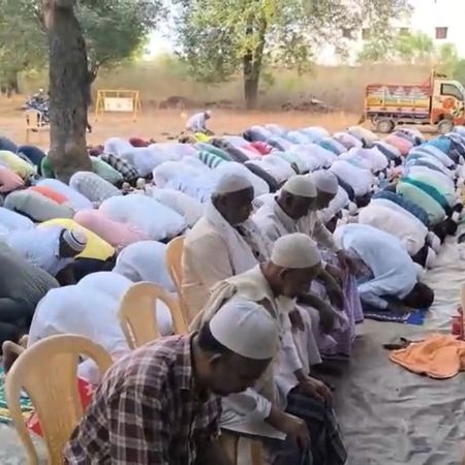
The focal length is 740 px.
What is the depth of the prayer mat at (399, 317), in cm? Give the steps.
Endpoints: (364, 313), (425, 317)
Physical span ≈ 36.8 cm
Apparent span = √((425 - 364)² + (317 - 313)²) = 61 px
Distance from the camera = focal length · physical span / apparent span = 740 · 36.8 / 61 = 446.4 cm
